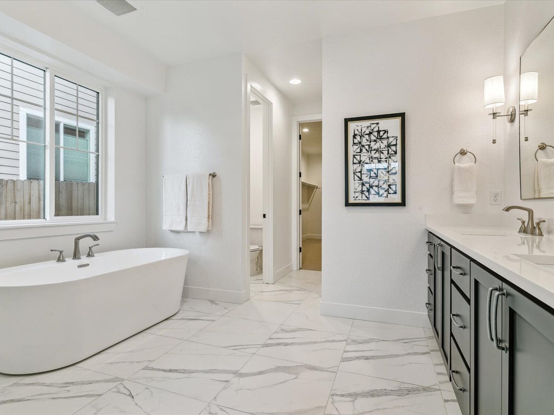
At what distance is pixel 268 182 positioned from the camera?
401 centimetres

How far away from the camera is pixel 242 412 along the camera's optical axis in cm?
159

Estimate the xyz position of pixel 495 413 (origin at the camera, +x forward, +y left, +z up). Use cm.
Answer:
(101, -69, -65)

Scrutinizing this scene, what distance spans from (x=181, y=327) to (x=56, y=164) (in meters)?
1.94

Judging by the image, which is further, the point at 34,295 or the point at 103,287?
the point at 103,287

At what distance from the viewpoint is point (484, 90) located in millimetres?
2467

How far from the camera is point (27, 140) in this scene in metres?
2.71

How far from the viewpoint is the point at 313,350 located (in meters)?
2.27

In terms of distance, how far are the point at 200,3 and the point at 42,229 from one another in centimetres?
229

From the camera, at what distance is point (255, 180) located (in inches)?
194

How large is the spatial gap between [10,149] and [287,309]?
9.26 ft

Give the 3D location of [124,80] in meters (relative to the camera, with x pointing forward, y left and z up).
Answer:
(3.23, 1.59, 1.32)

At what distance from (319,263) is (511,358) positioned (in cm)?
467

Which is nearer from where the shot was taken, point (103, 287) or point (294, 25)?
point (103, 287)

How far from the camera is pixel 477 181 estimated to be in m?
2.55

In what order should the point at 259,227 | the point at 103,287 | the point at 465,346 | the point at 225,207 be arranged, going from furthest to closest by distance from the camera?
the point at 259,227 > the point at 225,207 > the point at 103,287 > the point at 465,346

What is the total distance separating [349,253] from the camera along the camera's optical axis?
2.90 m

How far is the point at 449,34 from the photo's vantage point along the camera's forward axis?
262 centimetres

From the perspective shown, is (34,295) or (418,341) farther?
(418,341)

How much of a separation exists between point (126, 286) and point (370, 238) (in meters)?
2.08

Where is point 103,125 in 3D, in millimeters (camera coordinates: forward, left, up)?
(3408, 1905, 895)

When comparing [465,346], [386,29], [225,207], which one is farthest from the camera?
[225,207]

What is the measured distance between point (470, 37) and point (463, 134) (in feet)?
2.57
